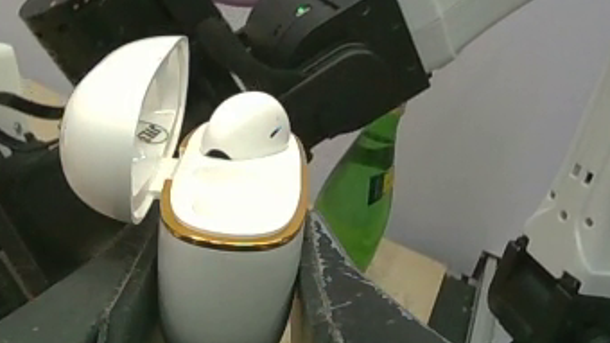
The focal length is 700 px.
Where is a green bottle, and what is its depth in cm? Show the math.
Position in the image: (354, 202)
Endpoints: (326, 181), (392, 190)
Span in pixels = √((392 − 326)² + (190 − 181)²) = 67 px
Physical span ≈ 5.8 cm
Depth = focal length × physical span ÷ span in pixels = 700 × 5.8 ÷ 67 = 60.6 cm
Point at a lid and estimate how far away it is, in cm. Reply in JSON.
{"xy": [126, 106], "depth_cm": 10.4}
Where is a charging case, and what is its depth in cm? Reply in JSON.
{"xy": [234, 216], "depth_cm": 10.2}
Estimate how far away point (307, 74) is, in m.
0.294
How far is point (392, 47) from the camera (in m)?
0.309
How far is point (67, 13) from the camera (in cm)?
26.7
